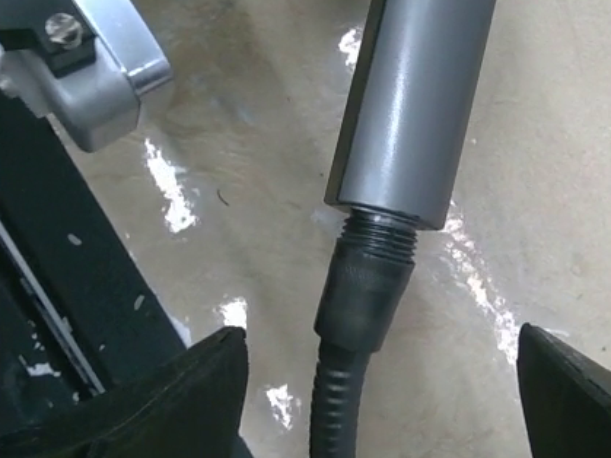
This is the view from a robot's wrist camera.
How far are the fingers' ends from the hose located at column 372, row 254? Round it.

2 centimeters.

